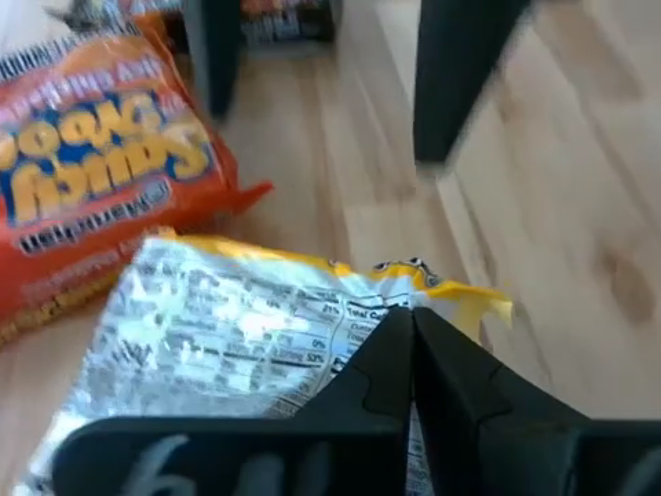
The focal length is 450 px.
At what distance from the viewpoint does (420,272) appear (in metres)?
0.115

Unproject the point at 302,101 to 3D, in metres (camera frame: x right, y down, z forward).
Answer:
(-0.014, -0.074, 0.227)

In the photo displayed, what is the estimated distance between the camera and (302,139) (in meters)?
0.214

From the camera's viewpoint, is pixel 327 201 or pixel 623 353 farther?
pixel 327 201

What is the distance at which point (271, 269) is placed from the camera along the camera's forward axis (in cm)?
13.0

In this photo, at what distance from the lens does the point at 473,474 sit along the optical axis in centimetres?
6.1

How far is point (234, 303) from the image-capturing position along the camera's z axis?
12.6 cm

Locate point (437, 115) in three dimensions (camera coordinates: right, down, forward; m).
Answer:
(0.029, -0.036, 0.120)

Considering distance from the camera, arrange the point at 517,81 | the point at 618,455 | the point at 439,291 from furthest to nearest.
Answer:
the point at 517,81 > the point at 439,291 > the point at 618,455

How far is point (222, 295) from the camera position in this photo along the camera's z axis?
0.129 meters

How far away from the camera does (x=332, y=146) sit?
212mm

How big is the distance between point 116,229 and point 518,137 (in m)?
0.180

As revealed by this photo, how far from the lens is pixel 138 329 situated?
0.130m

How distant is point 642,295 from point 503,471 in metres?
0.159

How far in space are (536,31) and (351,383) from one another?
26.5 centimetres

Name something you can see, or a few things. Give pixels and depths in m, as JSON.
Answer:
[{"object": "yellow-and-silver crinkly plastic noodle packet", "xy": [255, 338], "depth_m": 0.120}]

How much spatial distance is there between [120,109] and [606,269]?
0.204 metres

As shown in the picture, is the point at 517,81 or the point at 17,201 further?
the point at 517,81
